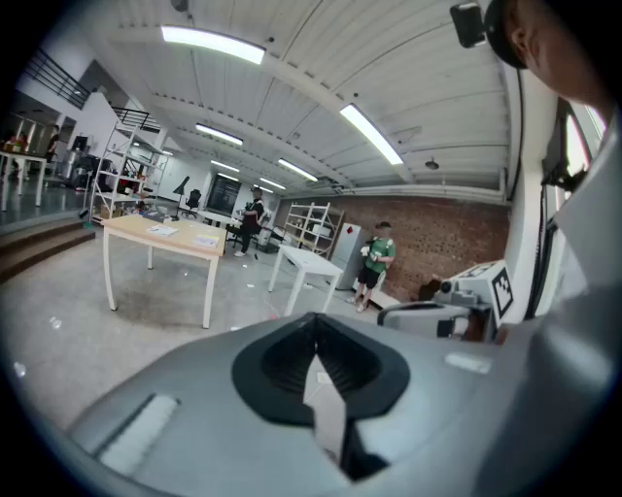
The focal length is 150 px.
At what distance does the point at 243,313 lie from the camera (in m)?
1.45

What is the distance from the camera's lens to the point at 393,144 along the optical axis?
1919 millimetres

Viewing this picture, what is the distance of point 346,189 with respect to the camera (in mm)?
4007

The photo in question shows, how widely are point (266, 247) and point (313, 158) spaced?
2846 millimetres

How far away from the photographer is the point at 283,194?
6675 mm

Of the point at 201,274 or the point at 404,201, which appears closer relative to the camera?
the point at 201,274

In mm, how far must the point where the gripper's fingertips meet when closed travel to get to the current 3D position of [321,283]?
3263

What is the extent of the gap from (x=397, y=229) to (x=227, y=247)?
4.05m

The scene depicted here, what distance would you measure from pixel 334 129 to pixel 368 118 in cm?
110.5

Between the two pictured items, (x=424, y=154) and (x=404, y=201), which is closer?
(x=424, y=154)

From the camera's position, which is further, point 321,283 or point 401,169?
point 321,283

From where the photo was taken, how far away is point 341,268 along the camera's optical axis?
3.16 meters

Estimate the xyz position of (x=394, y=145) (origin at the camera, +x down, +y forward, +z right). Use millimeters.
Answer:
(-1611, 1931, 1330)

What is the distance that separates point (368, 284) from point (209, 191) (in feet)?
22.58

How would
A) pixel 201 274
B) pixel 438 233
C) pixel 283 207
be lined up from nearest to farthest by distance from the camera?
1. pixel 201 274
2. pixel 438 233
3. pixel 283 207

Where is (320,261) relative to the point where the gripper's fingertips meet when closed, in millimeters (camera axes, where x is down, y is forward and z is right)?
(172, 1755, 97)

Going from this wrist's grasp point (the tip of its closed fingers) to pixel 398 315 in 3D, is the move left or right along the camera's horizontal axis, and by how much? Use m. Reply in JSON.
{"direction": "right", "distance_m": 0.083}

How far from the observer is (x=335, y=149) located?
9.140 ft

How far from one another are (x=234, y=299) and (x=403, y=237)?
316.2 centimetres

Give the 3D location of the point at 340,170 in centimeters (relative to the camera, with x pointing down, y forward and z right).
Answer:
(-200.8, 369.9, 77.5)

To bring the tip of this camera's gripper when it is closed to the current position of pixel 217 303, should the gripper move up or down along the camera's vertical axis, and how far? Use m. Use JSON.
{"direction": "down", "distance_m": 0.616}

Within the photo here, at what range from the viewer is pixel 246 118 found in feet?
7.64

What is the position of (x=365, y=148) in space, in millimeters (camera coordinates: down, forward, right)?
(-1839, 2416, 1027)

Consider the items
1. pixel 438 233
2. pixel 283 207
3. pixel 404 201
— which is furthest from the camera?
pixel 283 207

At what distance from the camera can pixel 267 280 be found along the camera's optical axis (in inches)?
99.66

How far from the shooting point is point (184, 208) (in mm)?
5169

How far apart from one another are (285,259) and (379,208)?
295.1cm
